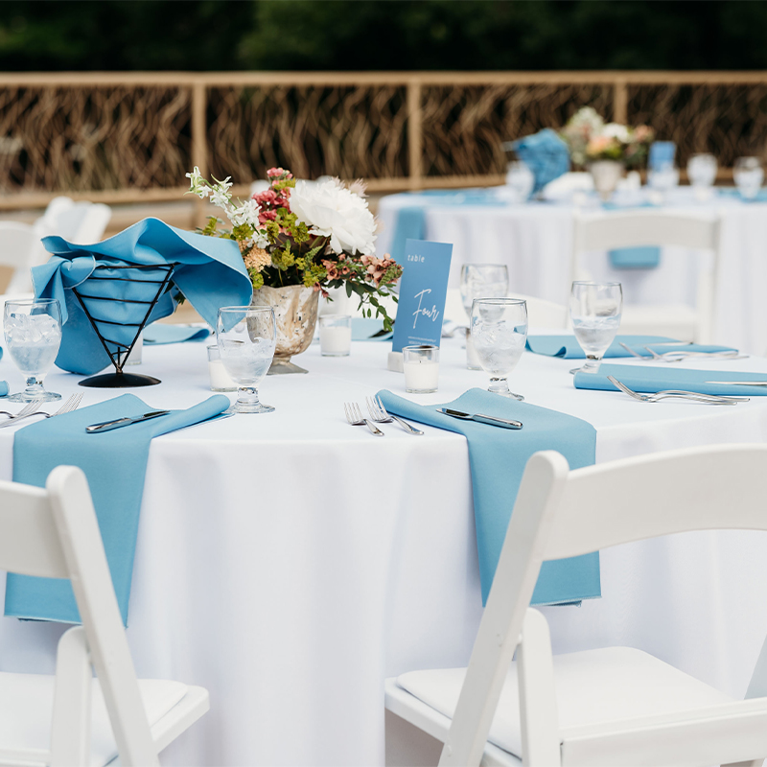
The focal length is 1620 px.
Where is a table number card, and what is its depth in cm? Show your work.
Location: (422, 293)
Edge pixels: (413, 345), (430, 243)
Size in the image = √((430 - 413)² + (345 - 243)²) = 103 px
Actual size ≈ 18.2 cm
Depth = focal length × actual size / size in the image = 1620 × 18.2 / 103 = 286.3 cm
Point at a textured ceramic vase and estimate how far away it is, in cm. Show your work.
Location: (290, 321)
Edge pixels: (290, 285), (291, 372)
Size in the image = √((291 - 290)² + (372 - 285)²) = 87 px
Actual size ≈ 14.9 cm
Depth = focal length × actual size / size in the image = 1620 × 14.9 / 87 = 277.4 cm
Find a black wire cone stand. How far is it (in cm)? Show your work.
Location: (139, 326)
Edge pixels: (111, 388), (134, 266)
Size in the image = √((134 - 111)² + (388 - 266)²) = 124 px
Actual size ≈ 20.8 cm
Depth = focal length × actual size / size in the image = 1620 × 20.8 / 124 = 271.7 cm
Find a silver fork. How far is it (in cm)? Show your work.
Location: (677, 395)
Edge pixels: (607, 379), (747, 401)
Size in the image = √((747 - 607)² + (401 - 379)²) = 142 px
Actual size ≈ 22.4 cm
Depth = focal length × actual size / size in the image = 1620 × 22.4 / 142 = 255.5 cm
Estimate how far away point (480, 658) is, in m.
2.021
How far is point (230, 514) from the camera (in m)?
2.290
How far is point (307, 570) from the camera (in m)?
2.307
